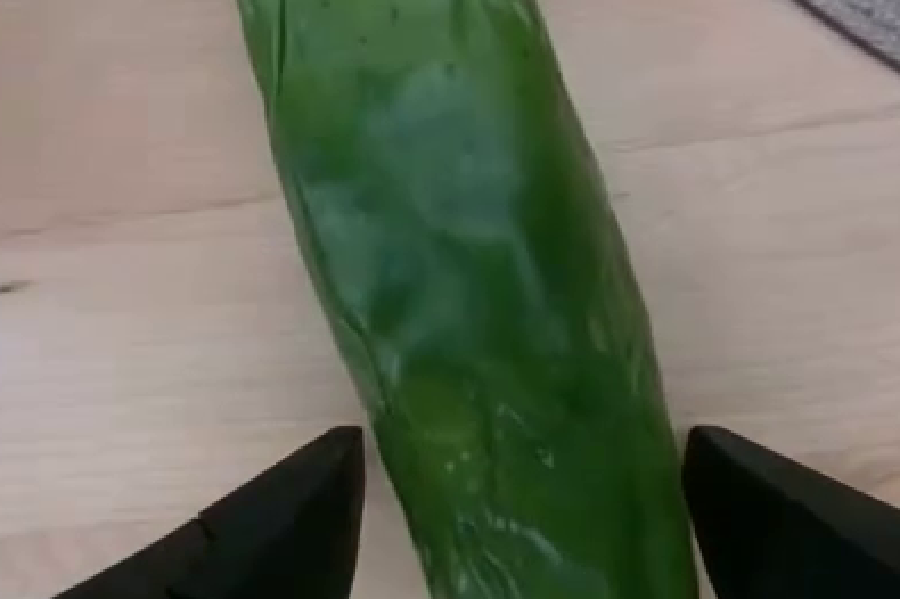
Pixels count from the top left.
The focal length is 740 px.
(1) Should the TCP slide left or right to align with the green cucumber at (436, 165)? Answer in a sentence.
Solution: With the gripper as reference, the green cucumber at (436, 165) sits to the left.
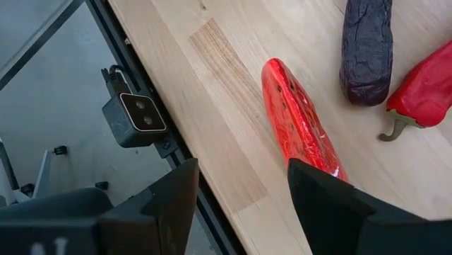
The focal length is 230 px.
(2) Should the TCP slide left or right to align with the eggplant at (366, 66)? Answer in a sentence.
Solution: With the gripper as reference, the eggplant at (366, 66) sits to the right.
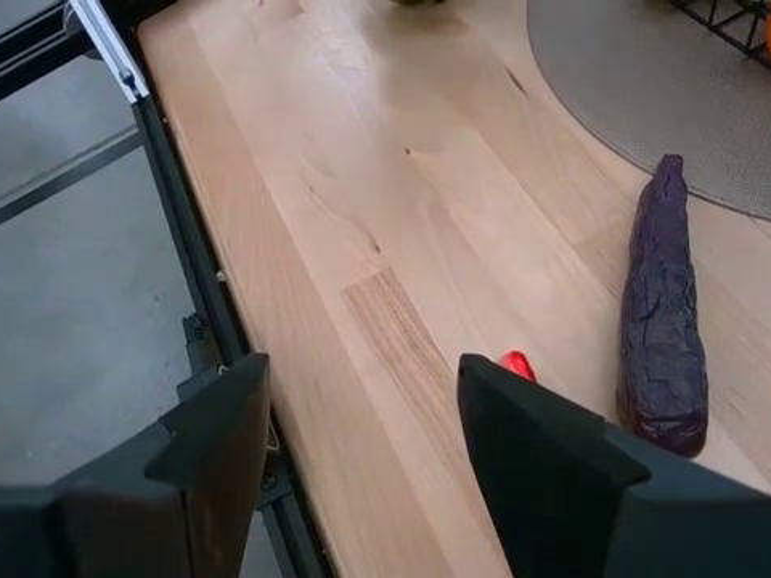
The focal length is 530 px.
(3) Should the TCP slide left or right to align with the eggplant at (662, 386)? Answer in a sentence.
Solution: With the gripper as reference, the eggplant at (662, 386) sits to the right.
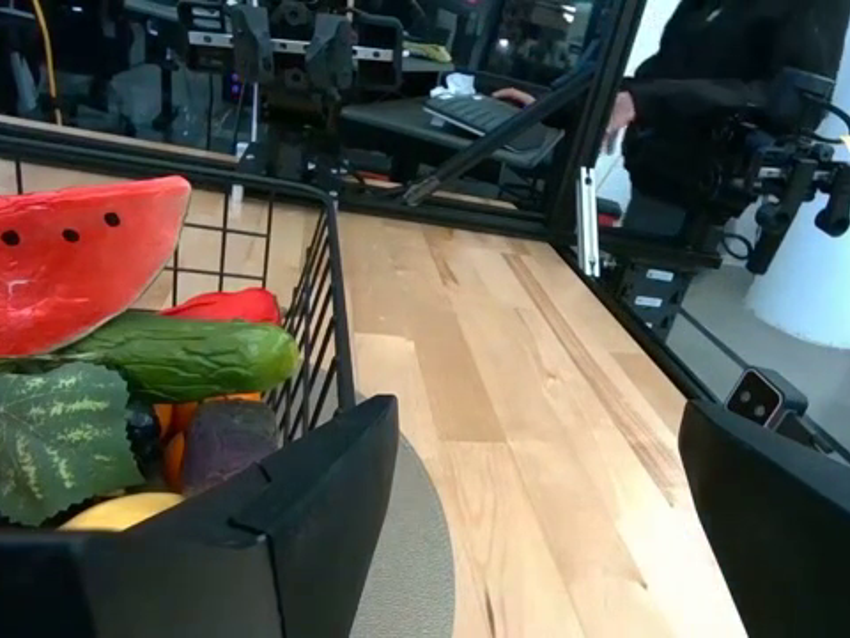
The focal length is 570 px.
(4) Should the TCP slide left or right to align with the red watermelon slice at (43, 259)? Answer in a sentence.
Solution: With the gripper as reference, the red watermelon slice at (43, 259) sits to the left.
